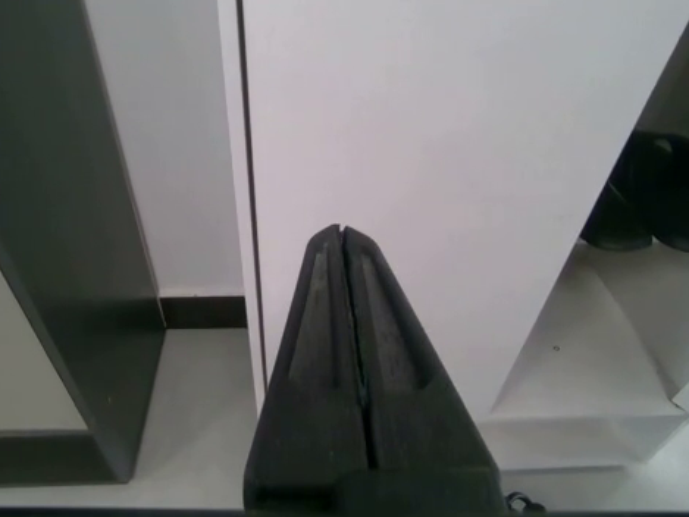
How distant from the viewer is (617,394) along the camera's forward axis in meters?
0.590

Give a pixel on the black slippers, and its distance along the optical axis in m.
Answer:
(664, 191), 0.505 m

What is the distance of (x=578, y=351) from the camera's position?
629mm

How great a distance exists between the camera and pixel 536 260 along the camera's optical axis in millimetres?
385

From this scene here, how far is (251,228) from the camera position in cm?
32.8

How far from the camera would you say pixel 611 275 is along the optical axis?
27.98 inches

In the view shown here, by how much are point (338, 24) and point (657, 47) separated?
178 millimetres

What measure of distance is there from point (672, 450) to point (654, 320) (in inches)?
8.16

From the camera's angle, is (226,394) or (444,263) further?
(226,394)

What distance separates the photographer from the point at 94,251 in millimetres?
481

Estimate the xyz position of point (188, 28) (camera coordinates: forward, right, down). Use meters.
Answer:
(0.496, -0.164, -0.240)

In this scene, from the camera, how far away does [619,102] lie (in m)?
0.302

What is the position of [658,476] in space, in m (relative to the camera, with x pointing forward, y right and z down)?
(0.670, 0.410, 0.286)

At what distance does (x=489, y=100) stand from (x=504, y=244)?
11.9cm

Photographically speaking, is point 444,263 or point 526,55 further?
point 444,263

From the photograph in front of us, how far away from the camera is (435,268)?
0.376 m

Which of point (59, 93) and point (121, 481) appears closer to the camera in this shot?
point (59, 93)

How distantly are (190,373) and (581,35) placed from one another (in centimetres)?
63.6
